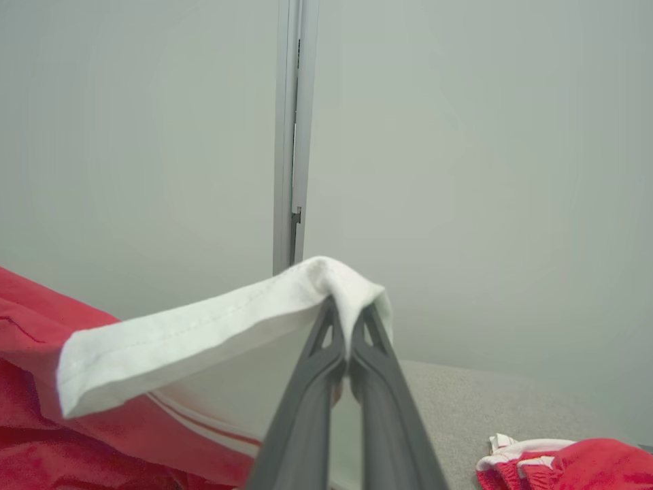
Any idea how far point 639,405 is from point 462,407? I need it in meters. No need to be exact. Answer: 0.66 m
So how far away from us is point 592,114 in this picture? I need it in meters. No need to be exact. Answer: 0.58 m
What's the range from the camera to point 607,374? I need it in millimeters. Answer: 671 mm
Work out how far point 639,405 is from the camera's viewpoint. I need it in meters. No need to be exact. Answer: 0.67 m
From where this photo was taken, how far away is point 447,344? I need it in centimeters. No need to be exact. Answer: 72 cm
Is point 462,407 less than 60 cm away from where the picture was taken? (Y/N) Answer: Y
